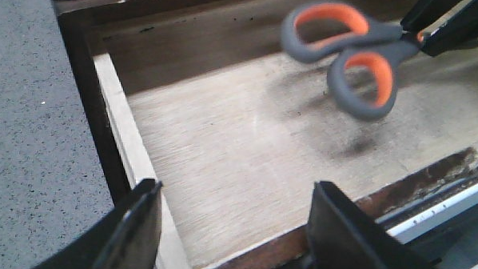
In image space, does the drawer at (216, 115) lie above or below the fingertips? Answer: The drawer at (216, 115) appears above the fingertips in the 2D image.
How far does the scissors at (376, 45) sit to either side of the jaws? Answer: The sideways correction needed to align the end effector with the scissors at (376, 45) is 9.1 centimeters right.
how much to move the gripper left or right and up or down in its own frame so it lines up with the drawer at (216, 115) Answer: In the end effector's frame, pointing the fingers straight at the drawer at (216, 115) calls for a shift of 1.3 centimeters left and 3.4 centimeters down.
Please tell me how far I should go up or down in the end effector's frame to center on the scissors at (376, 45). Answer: In tool coordinates, the vertical delta from the gripper's pointing axis to the scissors at (376, 45) is 1.3 centimeters up.
